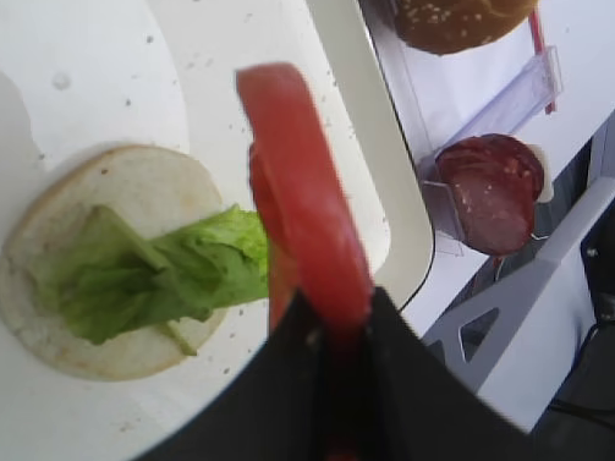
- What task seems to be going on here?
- A sandwich or burger seems to be getting put together on a white plate or tray.
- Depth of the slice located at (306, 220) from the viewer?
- 9.7 centimetres
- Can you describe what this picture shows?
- A blurry red gripper finger reaches over a pale surface where green lettuce lies on a round, bread-like piece, with a brown bun and a dark red round item off to the right.
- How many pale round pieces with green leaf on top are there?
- There is one pale round piece with green leaf on it.
